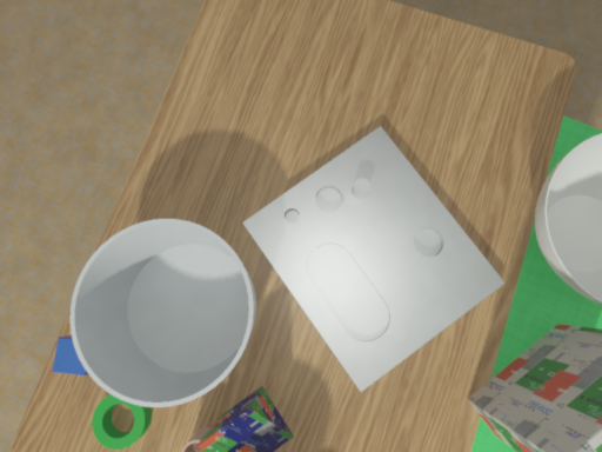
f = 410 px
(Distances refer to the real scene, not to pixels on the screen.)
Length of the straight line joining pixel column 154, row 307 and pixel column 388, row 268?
249 millimetres.
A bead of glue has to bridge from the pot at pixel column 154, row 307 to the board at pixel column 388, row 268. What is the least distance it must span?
24 millimetres.
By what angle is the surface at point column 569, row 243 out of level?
0°.
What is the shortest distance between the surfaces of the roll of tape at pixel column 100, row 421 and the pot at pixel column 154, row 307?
26 millimetres.
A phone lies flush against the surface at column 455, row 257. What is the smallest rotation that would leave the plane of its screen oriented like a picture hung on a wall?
90°.
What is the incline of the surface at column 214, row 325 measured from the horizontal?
0°.
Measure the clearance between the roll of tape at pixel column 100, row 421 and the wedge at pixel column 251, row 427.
68 millimetres.
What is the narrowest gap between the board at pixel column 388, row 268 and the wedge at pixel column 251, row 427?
79 millimetres.
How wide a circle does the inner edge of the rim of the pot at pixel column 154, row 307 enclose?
151 millimetres.
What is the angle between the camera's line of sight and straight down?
9°.
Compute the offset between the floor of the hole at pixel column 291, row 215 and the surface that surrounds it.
14 millimetres.
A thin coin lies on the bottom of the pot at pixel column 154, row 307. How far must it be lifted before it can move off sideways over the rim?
84 millimetres.
